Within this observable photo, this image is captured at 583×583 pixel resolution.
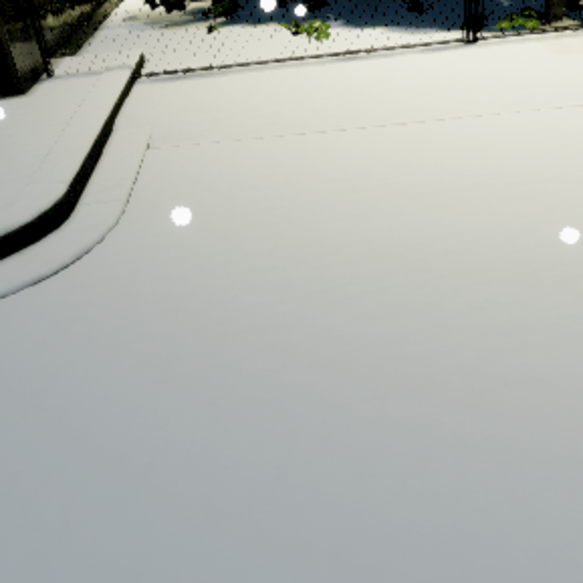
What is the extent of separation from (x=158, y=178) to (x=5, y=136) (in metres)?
1.74

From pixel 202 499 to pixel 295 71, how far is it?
6.06 meters

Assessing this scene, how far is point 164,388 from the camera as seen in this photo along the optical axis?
3406 mm

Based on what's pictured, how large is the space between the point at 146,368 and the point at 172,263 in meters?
1.11

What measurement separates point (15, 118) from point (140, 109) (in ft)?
4.19

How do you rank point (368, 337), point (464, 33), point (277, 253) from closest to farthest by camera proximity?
1. point (368, 337)
2. point (277, 253)
3. point (464, 33)

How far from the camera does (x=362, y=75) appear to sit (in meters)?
7.34

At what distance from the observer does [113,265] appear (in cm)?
452

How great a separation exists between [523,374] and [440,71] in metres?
4.86

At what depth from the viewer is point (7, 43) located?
7.05 meters

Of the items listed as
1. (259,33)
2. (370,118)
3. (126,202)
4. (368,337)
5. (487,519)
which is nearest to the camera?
(487,519)

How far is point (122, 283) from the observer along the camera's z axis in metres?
4.31

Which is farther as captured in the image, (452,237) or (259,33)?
(259,33)

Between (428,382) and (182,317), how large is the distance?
5.04 feet

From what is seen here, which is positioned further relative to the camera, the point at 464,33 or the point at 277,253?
the point at 464,33

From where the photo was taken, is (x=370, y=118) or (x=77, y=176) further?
(x=370, y=118)

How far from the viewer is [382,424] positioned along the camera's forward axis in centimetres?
309

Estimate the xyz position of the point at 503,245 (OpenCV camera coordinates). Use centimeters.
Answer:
(140, -30, 435)

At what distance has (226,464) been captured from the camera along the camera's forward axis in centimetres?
294

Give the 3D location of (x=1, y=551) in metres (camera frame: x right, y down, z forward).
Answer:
(-1.22, 1.09, 2.63)

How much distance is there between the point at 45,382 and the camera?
3.54m

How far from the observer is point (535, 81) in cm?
674

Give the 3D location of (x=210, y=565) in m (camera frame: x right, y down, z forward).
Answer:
(-0.32, 1.09, 2.51)
